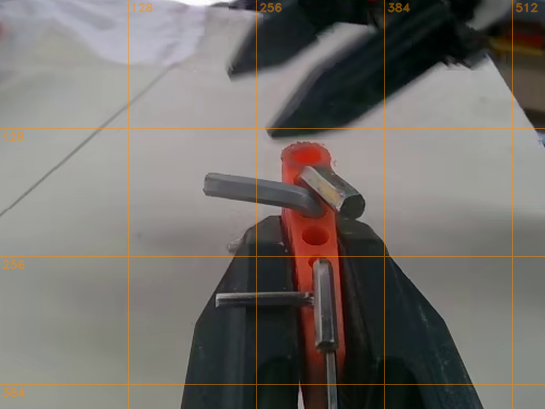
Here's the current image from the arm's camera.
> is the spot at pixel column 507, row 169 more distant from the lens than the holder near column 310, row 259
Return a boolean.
true
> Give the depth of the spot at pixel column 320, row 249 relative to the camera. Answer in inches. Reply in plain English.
Somewhere near 2.9 inches.
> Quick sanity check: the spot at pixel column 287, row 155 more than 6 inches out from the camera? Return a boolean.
false
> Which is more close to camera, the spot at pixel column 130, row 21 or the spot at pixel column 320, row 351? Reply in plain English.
Should be the spot at pixel column 320, row 351.
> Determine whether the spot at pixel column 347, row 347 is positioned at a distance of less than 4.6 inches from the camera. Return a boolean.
true
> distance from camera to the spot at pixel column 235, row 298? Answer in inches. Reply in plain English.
I'd say 2.6 inches.
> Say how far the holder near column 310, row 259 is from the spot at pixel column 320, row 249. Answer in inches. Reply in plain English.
Straight line: 0.1 inches.
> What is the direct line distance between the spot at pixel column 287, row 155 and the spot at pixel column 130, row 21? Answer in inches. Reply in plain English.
It comes to 21.7 inches.
